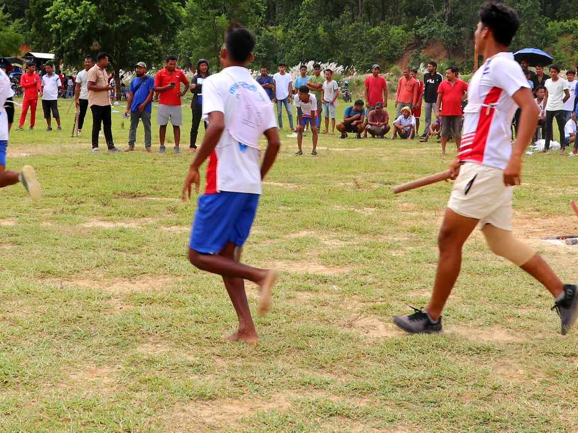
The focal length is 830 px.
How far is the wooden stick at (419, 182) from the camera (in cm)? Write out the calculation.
Edge pixels: (392, 192), (452, 173)
Actual size ≈ 39.7 cm
Apparent size = √((452 - 392)² + (192 - 173)²) = 63 px
Distance from the camera = focal length · actual size / apparent size = 830 · 39.7 / 63 = 523.0 cm
